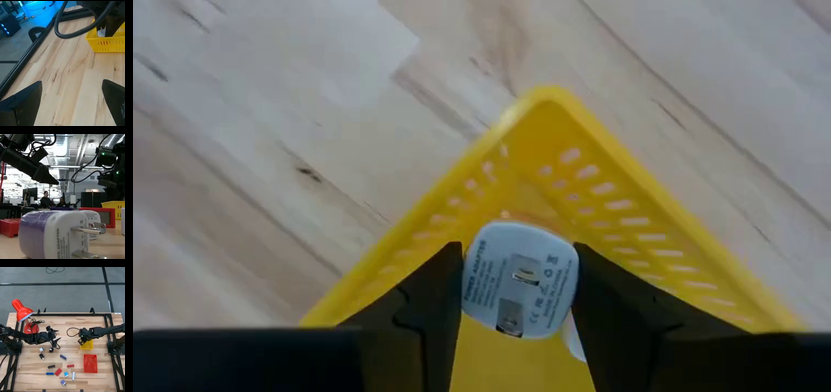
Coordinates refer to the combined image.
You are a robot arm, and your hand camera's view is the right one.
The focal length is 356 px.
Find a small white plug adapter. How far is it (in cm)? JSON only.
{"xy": [521, 285], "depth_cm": 9.2}
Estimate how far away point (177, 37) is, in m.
0.147
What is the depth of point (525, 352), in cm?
14.7
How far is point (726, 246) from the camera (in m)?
0.147
